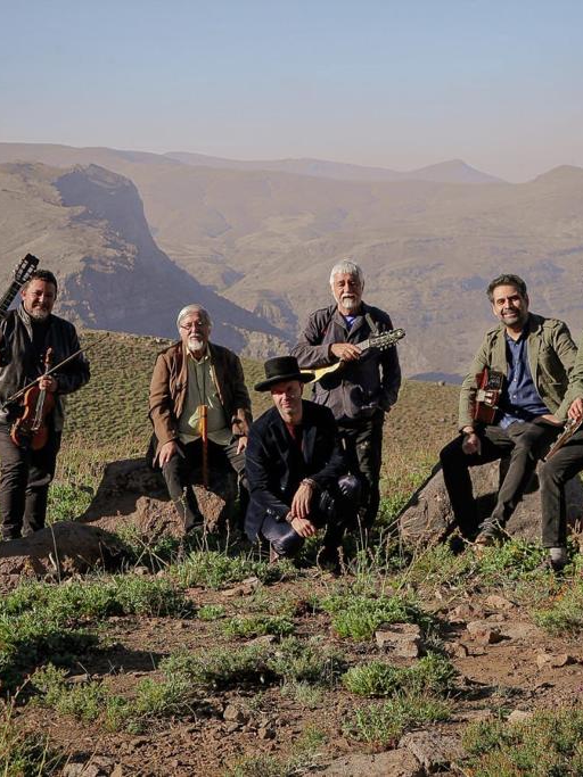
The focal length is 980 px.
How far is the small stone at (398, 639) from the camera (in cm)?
538.7
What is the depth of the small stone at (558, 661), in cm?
518.4
